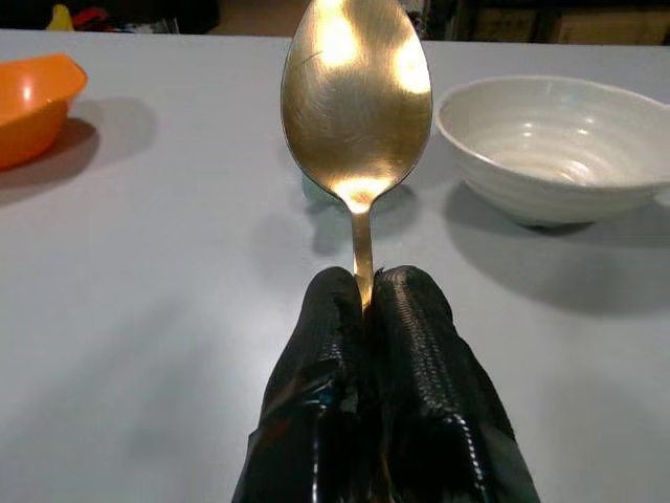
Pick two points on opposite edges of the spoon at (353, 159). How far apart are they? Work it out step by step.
Actual size ≈ 3.5 cm
Opposite edges: (295, 159), (417, 159)
Apparent size = 417 - 295 = 122 px
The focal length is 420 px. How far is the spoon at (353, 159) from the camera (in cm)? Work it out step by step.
Distance from the camera = focal length · actual size / apparent size = 420 · 3.5 / 122 = 12.0 cm
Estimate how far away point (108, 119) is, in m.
0.420
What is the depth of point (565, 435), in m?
0.168
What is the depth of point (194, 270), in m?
0.253
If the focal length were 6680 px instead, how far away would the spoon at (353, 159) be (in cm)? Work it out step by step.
Distance from the camera = focal length · actual size / apparent size = 6680 · 3.5 / 122 = 191.6 cm
